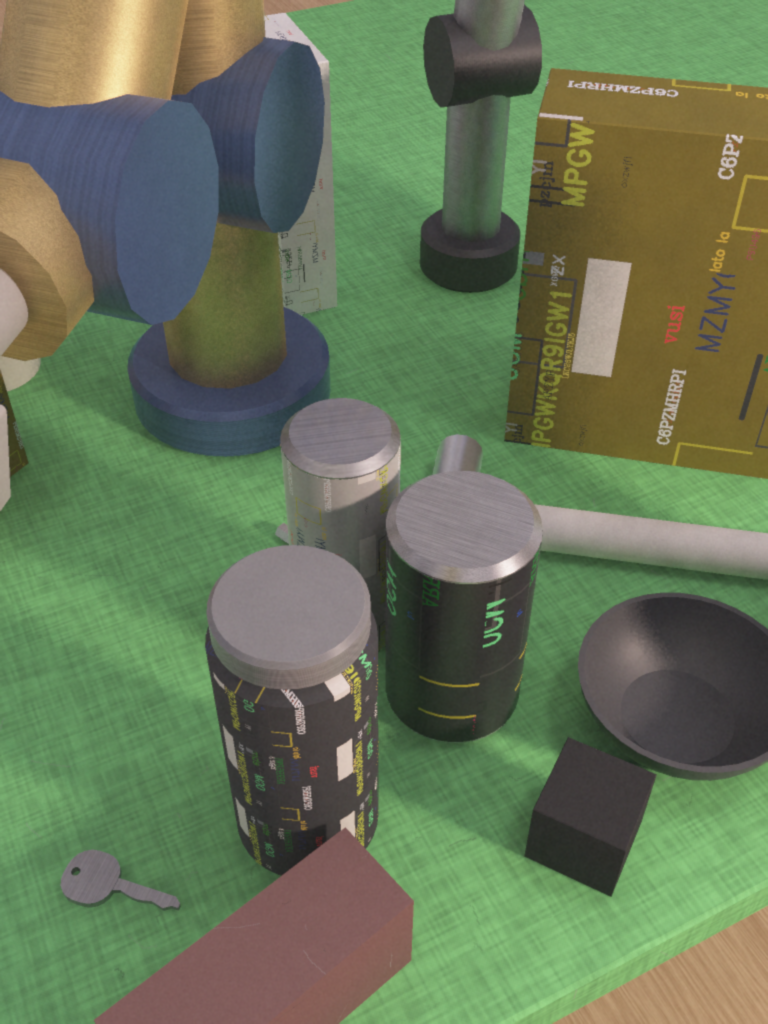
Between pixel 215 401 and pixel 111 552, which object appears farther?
pixel 215 401

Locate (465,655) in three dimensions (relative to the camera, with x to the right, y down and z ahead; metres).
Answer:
(0.035, 0.062, 0.476)

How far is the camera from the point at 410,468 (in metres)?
0.666

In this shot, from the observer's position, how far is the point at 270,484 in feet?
2.152

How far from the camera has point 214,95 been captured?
0.535m

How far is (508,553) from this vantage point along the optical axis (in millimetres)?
449

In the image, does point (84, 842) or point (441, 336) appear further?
point (441, 336)

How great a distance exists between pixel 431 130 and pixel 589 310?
0.447 meters

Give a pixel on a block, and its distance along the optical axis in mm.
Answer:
(588, 815), 456 mm

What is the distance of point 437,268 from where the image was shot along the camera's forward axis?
0.792 metres

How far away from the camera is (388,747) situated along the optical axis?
526mm

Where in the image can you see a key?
(106,883)

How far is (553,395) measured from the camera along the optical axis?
650 mm

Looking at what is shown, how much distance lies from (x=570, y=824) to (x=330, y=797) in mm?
101

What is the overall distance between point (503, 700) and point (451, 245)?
384mm

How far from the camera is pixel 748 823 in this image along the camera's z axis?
1.633 ft

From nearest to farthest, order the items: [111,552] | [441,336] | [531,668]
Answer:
[531,668] → [111,552] → [441,336]

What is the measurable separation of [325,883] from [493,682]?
0.122 metres

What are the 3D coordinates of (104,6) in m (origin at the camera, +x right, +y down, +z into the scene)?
(-0.113, -0.204, 0.447)
